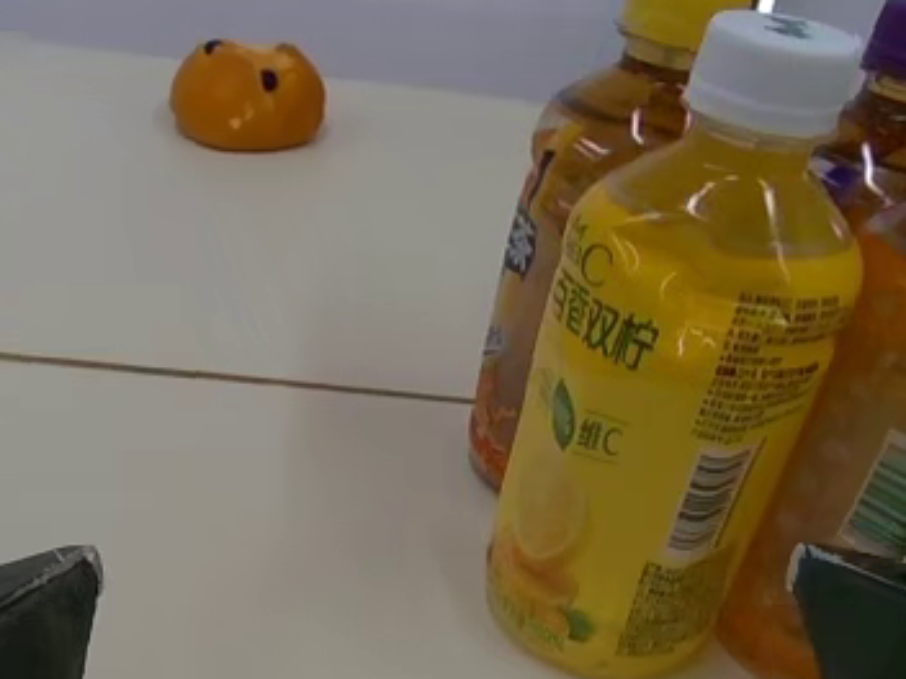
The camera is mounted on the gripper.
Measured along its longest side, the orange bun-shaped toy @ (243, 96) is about 3 in.
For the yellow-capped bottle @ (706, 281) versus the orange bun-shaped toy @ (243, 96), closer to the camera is the yellow-capped bottle.
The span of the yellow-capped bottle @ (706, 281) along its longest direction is 6 in.
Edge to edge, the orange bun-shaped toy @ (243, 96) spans 2 in.
